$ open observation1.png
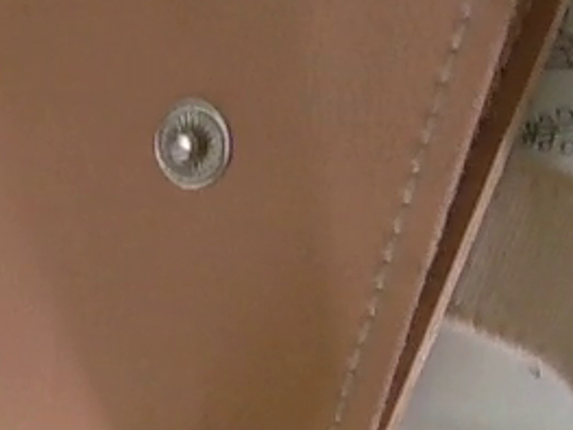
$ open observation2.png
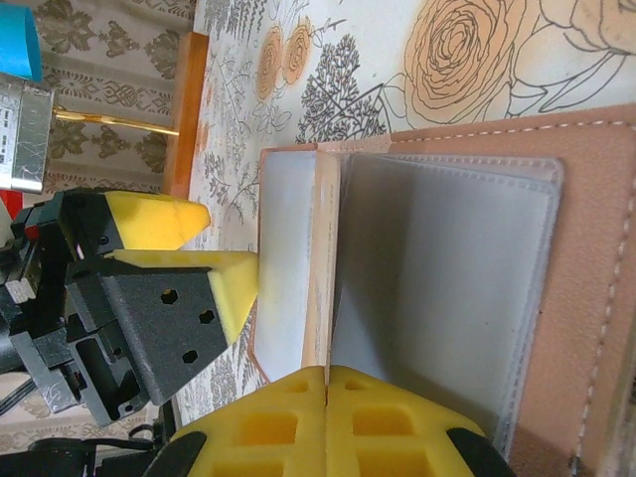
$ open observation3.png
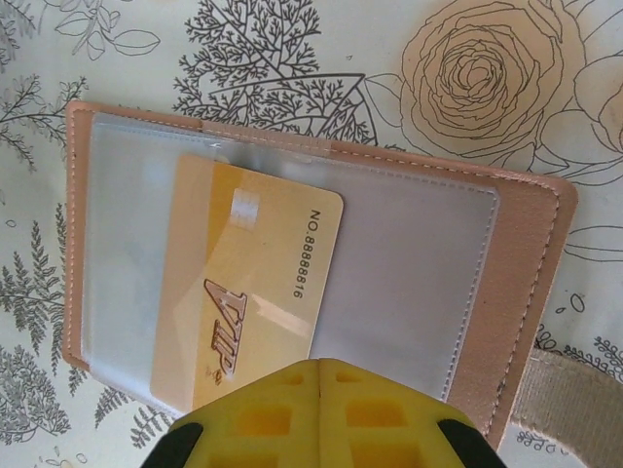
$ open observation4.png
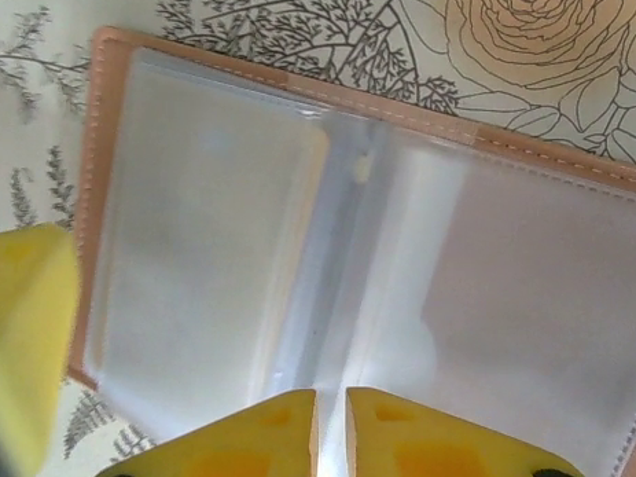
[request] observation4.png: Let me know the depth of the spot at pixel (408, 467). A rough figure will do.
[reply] 7 cm
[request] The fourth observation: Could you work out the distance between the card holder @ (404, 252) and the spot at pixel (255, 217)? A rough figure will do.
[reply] 4 cm
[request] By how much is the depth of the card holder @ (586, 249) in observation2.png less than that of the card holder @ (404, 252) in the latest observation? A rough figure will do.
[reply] 6 cm
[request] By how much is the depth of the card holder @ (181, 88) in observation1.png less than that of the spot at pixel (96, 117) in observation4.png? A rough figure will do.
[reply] 6 cm
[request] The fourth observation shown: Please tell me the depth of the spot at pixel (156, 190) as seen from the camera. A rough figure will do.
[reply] 15 cm
